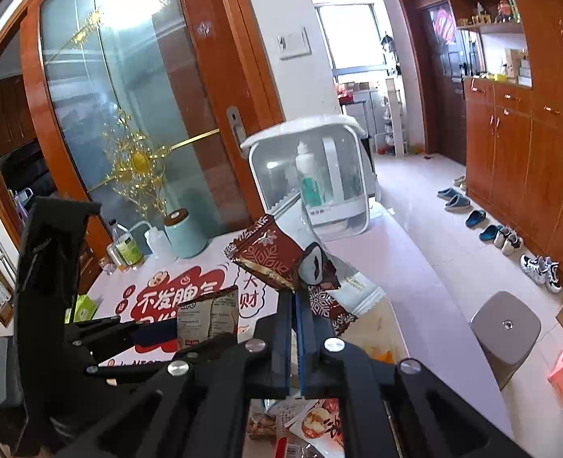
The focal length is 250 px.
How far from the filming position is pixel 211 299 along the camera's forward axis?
17.4 centimetres

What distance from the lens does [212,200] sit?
2.565 feet

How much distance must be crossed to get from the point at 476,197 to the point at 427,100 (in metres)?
1.445

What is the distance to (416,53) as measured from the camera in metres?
1.933

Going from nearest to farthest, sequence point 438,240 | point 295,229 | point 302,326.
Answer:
point 302,326
point 295,229
point 438,240

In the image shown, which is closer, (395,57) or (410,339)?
(410,339)

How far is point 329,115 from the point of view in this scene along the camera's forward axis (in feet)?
1.597

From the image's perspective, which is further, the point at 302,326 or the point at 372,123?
the point at 372,123

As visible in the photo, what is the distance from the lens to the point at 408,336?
33.6cm

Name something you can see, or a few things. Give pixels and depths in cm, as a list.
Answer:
- Lipo packet [206,318]: 16.8 cm
- brown snowflake-print snack packet [274,256]: 13.4 cm

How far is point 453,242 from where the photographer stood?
1.341 m

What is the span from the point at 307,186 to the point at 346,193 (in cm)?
9.1

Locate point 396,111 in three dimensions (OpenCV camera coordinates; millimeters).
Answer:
(1359, -1414, 2479)

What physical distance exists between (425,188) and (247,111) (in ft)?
6.461

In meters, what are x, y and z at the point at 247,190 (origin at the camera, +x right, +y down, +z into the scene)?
(-0.103, -0.117, 0.735)

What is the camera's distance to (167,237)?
0.713m

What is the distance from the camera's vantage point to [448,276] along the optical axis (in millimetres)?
1151

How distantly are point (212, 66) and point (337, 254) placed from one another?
1.915 feet
